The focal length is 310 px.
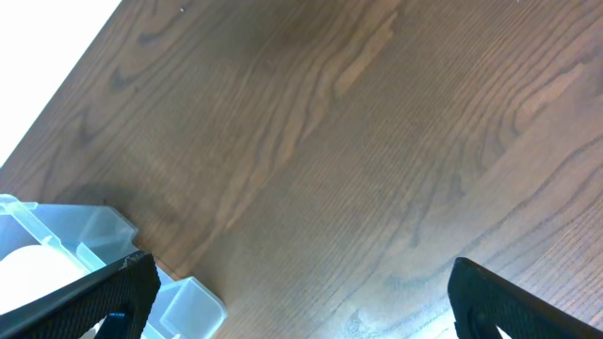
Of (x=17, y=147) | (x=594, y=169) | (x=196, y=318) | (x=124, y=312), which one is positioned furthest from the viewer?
(x=17, y=147)

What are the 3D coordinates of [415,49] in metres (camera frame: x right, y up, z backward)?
(0.136, 0.138, -0.353)

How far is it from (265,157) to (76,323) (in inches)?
12.84

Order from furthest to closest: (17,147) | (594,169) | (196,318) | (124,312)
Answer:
(17,147)
(196,318)
(594,169)
(124,312)

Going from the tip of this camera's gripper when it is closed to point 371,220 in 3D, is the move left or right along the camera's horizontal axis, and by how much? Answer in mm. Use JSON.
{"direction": "right", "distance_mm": 85}

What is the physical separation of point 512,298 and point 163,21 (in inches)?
19.59

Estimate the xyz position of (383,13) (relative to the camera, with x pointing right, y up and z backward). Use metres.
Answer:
(0.102, 0.185, -0.363)

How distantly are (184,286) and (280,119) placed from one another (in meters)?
0.254

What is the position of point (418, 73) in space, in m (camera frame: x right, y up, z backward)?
(0.138, 0.109, -0.351)

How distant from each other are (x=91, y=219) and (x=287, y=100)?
29.4 centimetres

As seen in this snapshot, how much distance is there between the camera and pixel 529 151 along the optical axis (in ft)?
1.061

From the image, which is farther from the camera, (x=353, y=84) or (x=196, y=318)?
(x=196, y=318)

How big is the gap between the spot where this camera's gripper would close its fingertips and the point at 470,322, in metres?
0.049

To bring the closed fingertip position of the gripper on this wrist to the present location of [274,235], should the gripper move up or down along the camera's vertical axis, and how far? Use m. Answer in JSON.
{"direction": "down", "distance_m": 0.050}

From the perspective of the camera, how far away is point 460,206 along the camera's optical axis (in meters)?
0.336

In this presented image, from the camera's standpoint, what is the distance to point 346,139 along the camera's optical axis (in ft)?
1.204

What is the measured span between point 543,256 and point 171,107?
18.82 inches

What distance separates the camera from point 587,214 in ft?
1.015

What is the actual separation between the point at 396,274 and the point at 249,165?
0.220m

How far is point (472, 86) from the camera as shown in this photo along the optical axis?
1.109 feet

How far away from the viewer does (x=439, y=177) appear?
342 mm

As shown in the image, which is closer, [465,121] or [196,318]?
[465,121]

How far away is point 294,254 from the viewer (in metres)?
0.375

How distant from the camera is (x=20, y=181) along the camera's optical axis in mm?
478

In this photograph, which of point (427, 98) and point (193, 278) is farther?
point (193, 278)

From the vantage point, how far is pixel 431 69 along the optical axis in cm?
34.8

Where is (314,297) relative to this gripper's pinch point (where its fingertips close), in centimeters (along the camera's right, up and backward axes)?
(1.9, -12.0, -27.2)
